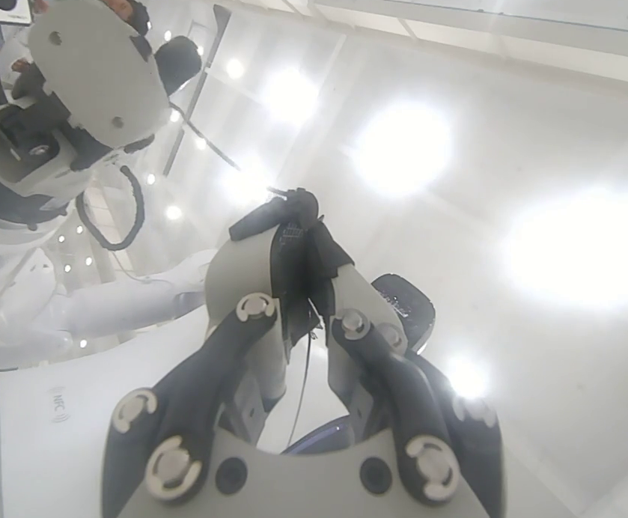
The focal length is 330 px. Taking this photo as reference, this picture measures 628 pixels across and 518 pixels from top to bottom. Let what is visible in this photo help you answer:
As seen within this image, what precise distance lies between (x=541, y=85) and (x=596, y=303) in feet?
4.98

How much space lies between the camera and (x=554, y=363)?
2.30 meters

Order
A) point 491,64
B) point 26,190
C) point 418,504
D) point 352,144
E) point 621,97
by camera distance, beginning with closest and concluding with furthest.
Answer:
point 418,504
point 26,190
point 621,97
point 491,64
point 352,144

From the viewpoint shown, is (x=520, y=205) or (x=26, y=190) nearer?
(x=26, y=190)

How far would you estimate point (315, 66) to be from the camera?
3.72m

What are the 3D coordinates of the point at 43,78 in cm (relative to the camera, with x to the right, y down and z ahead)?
(-13.5, -9.0, 15.9)

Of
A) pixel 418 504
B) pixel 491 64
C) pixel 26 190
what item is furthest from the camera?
pixel 491 64

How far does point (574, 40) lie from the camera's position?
5.591 feet

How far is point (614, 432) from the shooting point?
207.5 cm

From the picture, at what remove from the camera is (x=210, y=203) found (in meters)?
4.97

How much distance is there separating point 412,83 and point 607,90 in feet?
4.98

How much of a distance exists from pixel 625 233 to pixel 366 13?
8.002ft

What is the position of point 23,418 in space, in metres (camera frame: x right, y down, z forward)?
(-0.270, 0.146, 0.319)

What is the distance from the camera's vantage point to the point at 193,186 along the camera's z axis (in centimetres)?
527.7

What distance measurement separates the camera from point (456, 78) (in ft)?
9.02

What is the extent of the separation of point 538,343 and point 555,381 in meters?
0.24

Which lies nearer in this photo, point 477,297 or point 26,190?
point 26,190

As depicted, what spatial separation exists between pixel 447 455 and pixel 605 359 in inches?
108.76

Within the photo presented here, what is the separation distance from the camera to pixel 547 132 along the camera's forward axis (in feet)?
7.78

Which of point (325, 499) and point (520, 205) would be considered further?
point (520, 205)

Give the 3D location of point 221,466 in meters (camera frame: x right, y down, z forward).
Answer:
(-0.018, 0.041, 0.069)

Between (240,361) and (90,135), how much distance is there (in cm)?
16.1

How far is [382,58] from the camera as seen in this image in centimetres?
322.8
